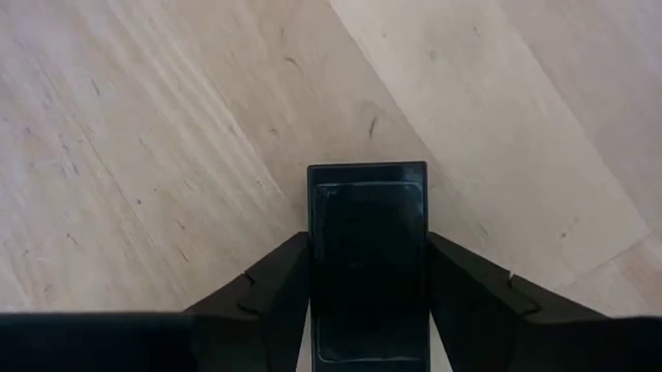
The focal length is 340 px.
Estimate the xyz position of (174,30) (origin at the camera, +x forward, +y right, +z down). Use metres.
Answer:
(0.112, -0.054, -0.053)

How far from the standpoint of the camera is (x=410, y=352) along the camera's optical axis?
0.091 m

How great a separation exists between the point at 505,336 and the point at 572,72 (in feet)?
0.316

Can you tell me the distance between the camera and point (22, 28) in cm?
11.3

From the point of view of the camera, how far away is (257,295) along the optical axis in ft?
0.212

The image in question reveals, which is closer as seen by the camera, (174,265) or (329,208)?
(329,208)

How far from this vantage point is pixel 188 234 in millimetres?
112

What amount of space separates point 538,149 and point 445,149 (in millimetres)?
31

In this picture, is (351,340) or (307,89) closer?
(351,340)

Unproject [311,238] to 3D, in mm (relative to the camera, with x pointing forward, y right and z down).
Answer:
(91, -6, 14)

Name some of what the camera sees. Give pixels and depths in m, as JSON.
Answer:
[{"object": "black rectangular block", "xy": [367, 259], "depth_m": 0.091}]

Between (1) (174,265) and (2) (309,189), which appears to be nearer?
(2) (309,189)

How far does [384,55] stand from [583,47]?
6.7 cm

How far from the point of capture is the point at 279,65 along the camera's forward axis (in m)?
0.112

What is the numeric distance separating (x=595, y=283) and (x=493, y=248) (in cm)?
3.6

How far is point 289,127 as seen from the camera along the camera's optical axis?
0.112m

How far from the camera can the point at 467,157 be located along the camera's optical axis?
11.2cm

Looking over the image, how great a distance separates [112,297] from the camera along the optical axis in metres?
0.112
